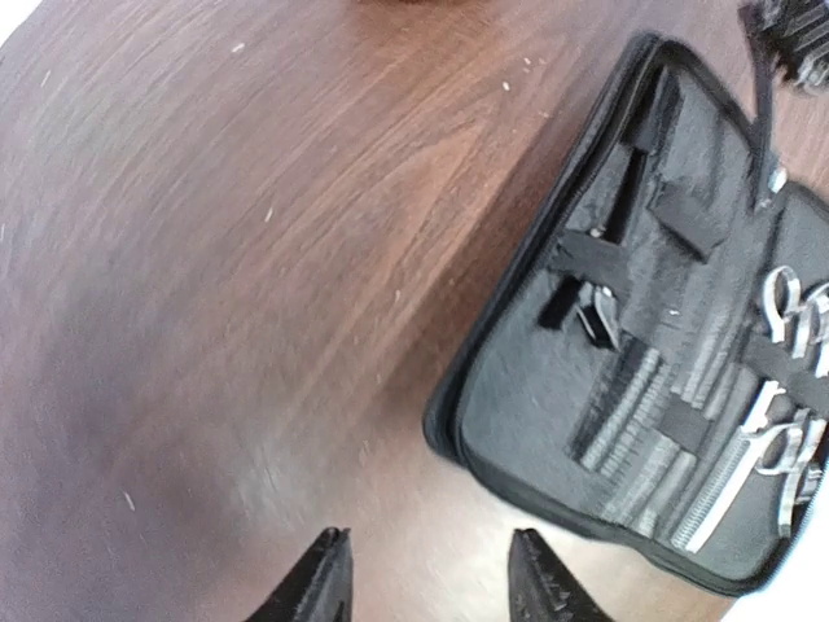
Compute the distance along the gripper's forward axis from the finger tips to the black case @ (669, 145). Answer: about 12.0 centimeters
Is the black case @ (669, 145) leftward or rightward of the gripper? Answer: right
